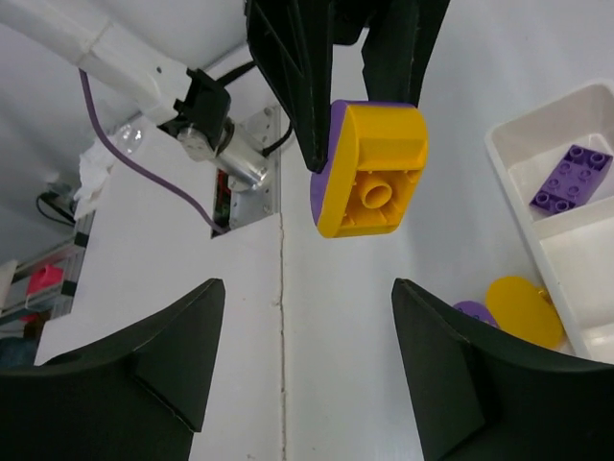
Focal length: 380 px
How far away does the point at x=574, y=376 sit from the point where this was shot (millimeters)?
Approx. 48 millimeters
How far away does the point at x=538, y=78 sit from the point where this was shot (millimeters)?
Approx. 378 millimeters
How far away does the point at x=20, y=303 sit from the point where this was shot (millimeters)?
Approx. 854 millimeters
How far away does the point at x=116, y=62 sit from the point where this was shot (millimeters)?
Approx. 380 millimeters
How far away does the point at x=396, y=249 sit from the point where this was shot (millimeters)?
Approx. 398 millimeters
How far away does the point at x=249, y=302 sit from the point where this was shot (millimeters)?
Approx. 480 millimeters
